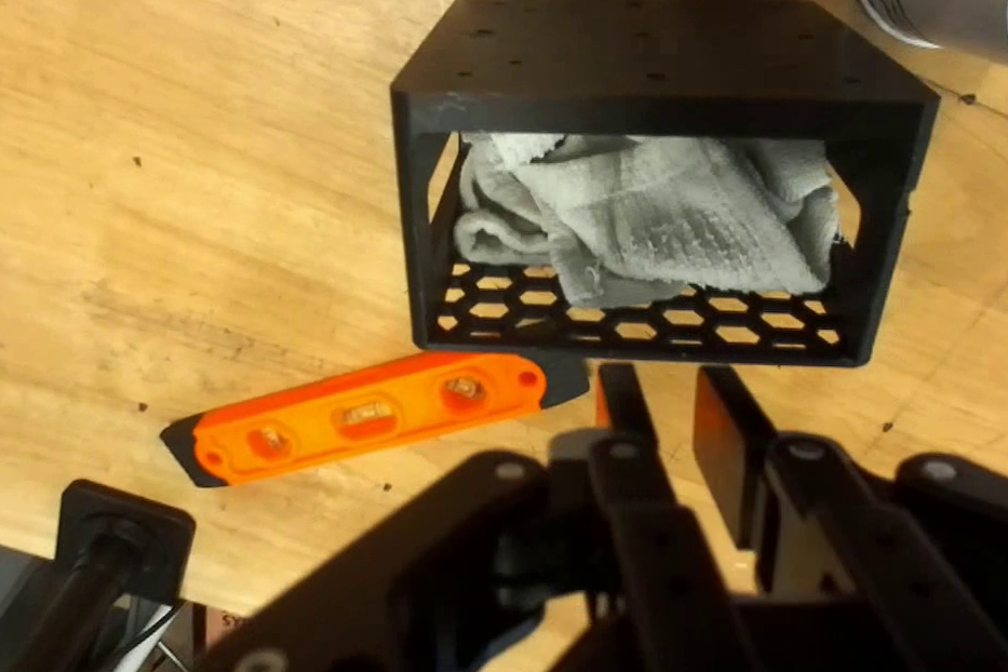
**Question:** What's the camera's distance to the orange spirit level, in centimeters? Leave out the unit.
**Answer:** 39.2

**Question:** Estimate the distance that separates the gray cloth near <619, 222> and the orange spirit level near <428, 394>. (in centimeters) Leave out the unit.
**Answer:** 19.2

